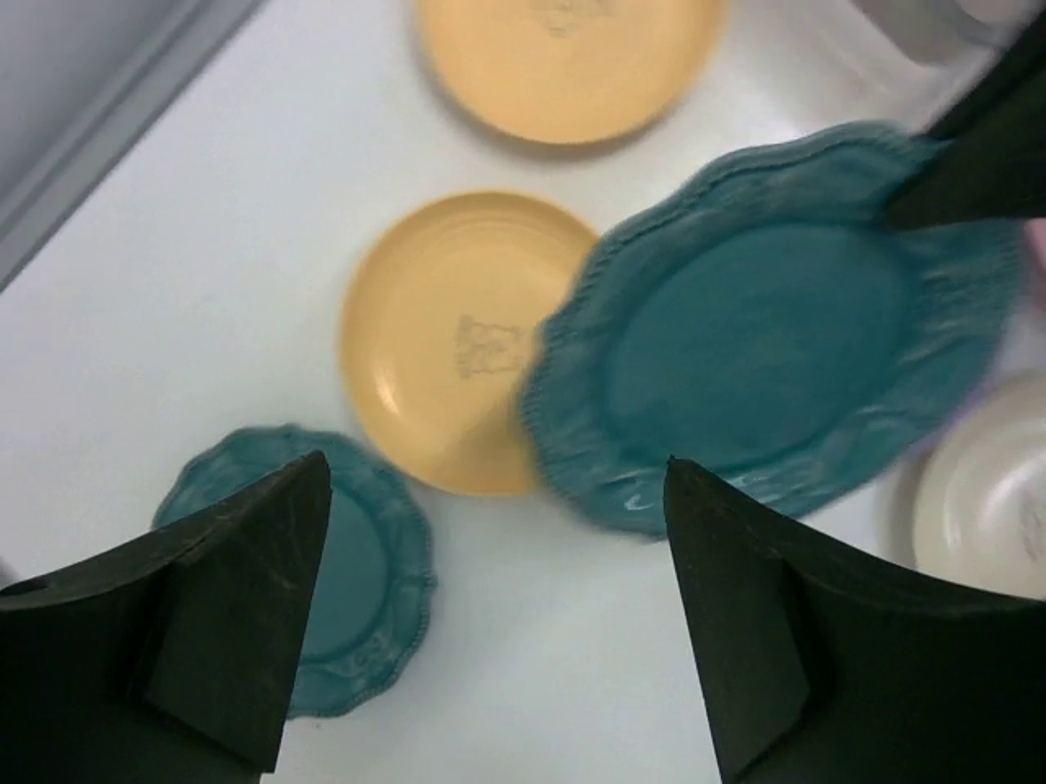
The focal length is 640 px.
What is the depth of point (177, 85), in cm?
44.9
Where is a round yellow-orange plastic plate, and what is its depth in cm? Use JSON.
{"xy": [448, 301], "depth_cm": 43.3}
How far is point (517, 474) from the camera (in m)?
0.43
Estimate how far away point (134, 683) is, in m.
0.07
